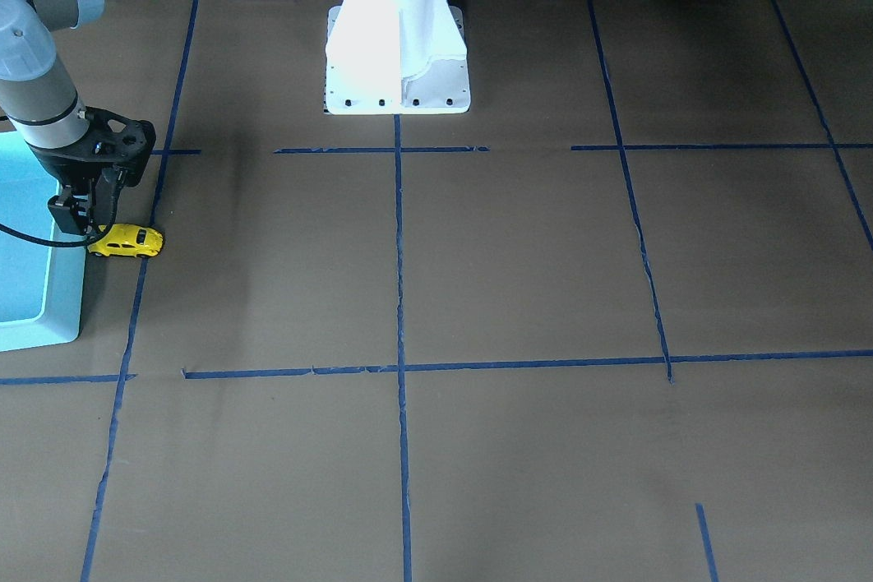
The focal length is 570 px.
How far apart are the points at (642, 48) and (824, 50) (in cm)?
37.3
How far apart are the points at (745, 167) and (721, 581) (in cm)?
68.7
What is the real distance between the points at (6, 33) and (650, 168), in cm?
91.4
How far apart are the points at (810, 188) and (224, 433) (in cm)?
105.0
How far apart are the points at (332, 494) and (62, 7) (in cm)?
67.8
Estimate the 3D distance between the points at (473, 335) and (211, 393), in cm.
38.8
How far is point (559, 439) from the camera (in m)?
0.80
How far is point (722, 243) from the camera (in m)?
0.95
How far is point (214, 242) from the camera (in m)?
0.91
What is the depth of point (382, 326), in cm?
86.0
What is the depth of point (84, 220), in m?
0.75
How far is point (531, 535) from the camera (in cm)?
75.0
